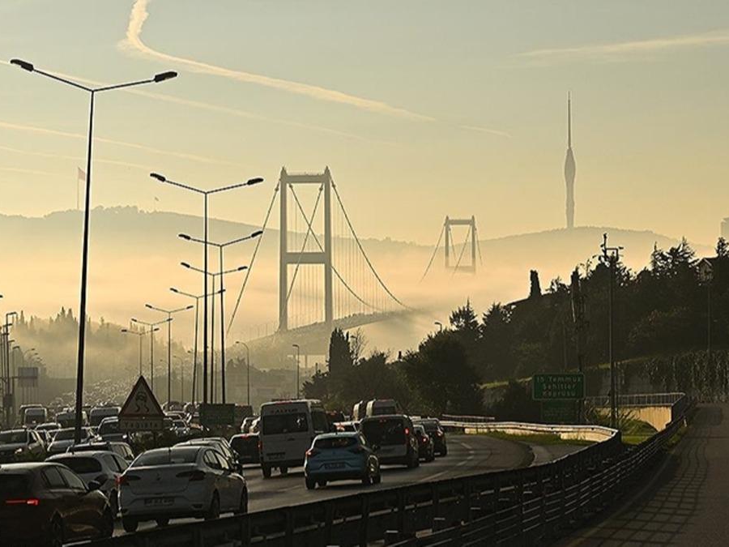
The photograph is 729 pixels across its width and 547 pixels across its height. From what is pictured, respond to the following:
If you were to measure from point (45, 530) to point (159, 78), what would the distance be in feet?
87.1

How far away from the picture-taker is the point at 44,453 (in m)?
57.8

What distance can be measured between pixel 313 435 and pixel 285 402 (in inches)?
58.1

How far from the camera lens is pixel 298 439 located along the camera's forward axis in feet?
196

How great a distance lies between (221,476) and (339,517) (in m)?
13.7

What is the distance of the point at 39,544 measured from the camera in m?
25.8

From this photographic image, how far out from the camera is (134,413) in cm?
4567

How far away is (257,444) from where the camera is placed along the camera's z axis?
70295 mm

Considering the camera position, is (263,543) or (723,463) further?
(723,463)

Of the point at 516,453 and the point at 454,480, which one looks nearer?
the point at 454,480

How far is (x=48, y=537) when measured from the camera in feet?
87.5

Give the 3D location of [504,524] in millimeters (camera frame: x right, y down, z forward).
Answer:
(2034, 3655, 25712)

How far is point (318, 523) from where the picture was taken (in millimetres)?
20391

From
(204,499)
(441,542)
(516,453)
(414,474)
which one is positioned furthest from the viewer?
(516,453)

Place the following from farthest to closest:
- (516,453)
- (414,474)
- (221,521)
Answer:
(516,453), (414,474), (221,521)

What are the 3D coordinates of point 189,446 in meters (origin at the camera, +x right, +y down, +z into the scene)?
(-3.55, 3.51, 36.12)

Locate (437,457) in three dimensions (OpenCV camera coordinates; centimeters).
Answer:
(300, 753, 7239)

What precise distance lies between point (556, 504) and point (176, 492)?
7.33 m

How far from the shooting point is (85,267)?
5213 cm

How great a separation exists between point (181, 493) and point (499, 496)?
289 inches

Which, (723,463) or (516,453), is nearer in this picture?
(723,463)

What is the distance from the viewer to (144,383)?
4629cm

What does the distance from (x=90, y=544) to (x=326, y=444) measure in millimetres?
34038
